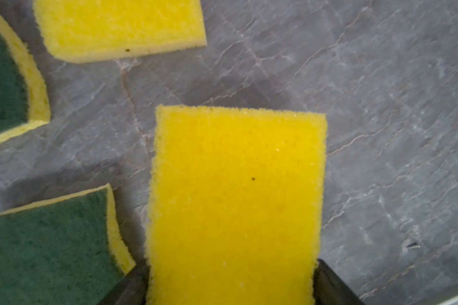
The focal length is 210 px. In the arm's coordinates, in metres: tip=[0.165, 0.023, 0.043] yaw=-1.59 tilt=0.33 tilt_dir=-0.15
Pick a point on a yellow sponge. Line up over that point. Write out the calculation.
Yellow sponge: at (107, 12)
Going straight down, the gripper lands at: (226, 233)
Gap right in the image ≈ -0.053 m
Gap up in the image ≈ 0.106 m
Image right, in the arm's axes = (cos(yaw), sin(yaw)) = (cos(-1.59), sin(-1.59)) = (-0.019, -1.000)
Image up, in the arm's axes = (-sin(yaw), cos(yaw)) = (1.000, -0.019)
Move = gap right × image right + gap up × image up = -0.053 × (-0.019, -1.000) + 0.106 × (1.000, -0.019) = (0.107, 0.051) m
Target = tip + move = (0.165, 0.023) + (0.107, 0.051) = (0.272, 0.074) m
Length of the move = √(0.107² + 0.051²) = 0.119 m
Lined up to begin with (within 0.02 m)? 0.119 ≥ 0.02, so no
